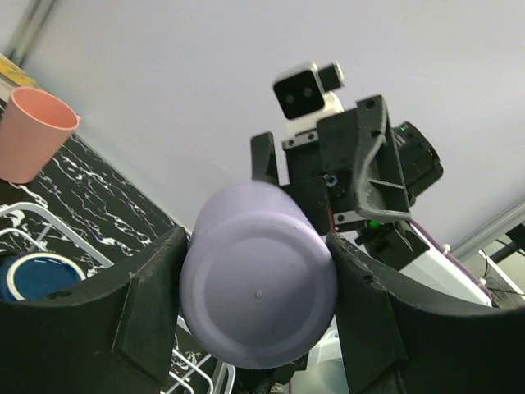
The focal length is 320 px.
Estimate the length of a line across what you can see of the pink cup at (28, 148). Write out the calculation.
True span ≈ 14.6 cm
Edge pixels: (15, 182), (51, 94)
Span in pixels = √((51 - 15)² + (182 - 94)²) = 95 px
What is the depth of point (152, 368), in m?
0.097
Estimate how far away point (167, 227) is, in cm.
68.0
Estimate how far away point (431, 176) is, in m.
0.330
